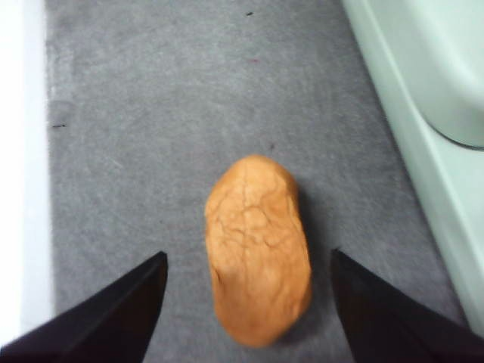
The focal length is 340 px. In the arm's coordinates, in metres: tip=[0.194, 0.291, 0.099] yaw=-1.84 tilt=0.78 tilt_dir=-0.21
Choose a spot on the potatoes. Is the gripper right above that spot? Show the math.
Potatoes: pixel (257, 246)
Where the gripper would land: (253, 273)
Error right in the image ≈ 0.001 m
Error up in the image ≈ 0.012 m
Image right, in the arm's axes = (cos(yaw), sin(yaw)) = (cos(-1.84), sin(-1.84)) = (-0.266, -0.964)
Image up, in the arm's axes = (-sin(yaw), cos(yaw)) = (0.964, -0.266)
Move = error right × image right + error up × image up = 0.001 × (-0.266, -0.964) + 0.012 × (0.964, -0.266) = (0.011, -0.004) m
Goal = tip + move = (0.194, 0.291) + (0.011, -0.004) = (0.205, 0.287) m
Distance to move = √(0.011² + (-0.004)²) = 0.012 m
Lined up (within 0.02 m)? 0.012 < 0.02, so yes
